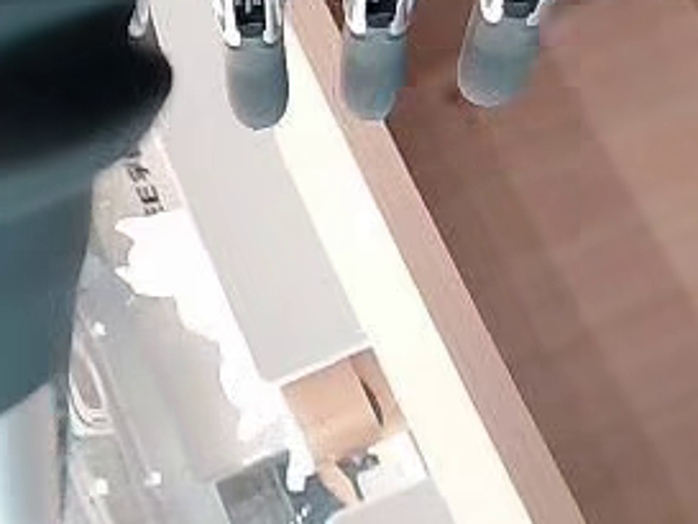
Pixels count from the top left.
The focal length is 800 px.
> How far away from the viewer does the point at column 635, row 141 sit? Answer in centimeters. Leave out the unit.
49.7
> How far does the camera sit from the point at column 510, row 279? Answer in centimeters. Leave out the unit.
47.5
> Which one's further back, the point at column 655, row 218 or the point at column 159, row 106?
point at column 655, row 218
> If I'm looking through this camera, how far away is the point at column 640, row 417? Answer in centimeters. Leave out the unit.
46.3
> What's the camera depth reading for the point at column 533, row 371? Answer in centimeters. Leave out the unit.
46.3
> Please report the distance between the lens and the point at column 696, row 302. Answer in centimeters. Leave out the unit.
47.9
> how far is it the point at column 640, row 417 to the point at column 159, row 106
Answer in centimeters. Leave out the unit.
44.1
